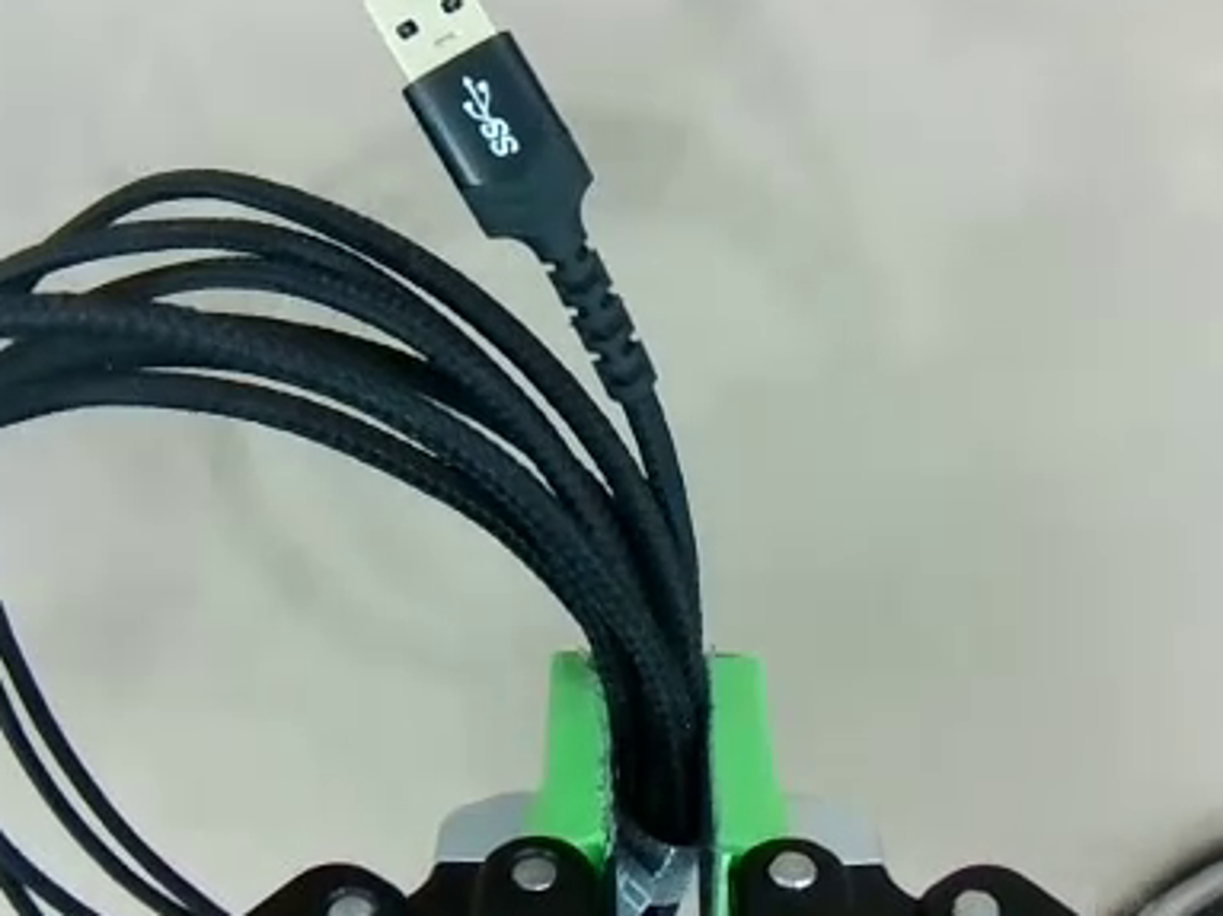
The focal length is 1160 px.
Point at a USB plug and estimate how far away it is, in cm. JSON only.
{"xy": [474, 94], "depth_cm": 12.4}
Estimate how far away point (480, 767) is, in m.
0.303
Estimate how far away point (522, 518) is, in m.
0.133
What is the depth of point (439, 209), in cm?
24.7
